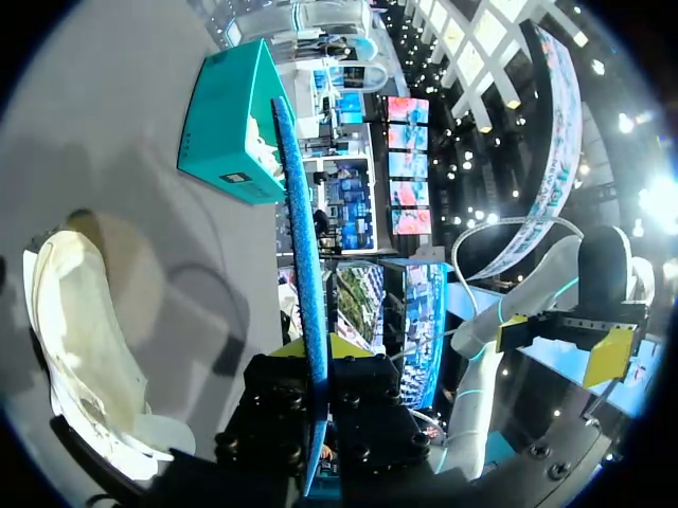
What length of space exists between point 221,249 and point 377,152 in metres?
6.66

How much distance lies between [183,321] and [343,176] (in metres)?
6.49

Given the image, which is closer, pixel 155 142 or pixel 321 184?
pixel 155 142

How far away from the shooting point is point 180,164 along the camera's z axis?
29.9 centimetres

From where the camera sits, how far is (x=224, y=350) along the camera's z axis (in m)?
0.43

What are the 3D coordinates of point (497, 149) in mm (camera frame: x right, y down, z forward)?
(3675, -2318, 3585)

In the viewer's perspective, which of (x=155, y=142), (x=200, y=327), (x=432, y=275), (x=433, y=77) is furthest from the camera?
(x=433, y=77)

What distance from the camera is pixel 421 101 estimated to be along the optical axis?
5390mm

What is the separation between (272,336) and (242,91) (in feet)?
2.55

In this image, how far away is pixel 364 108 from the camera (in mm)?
6003

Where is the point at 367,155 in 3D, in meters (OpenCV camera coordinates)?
(1.028, -2.926, 6.150)

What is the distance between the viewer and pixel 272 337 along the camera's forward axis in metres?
0.79

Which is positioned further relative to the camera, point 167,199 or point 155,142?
point 167,199

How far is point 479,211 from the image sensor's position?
4477 mm

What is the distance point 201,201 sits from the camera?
388 mm

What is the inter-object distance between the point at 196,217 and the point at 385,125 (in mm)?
7053

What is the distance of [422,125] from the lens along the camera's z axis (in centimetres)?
570.3

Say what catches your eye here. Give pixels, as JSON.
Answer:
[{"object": "insole", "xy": [305, 253]}, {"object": "shoe", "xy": [79, 350]}]
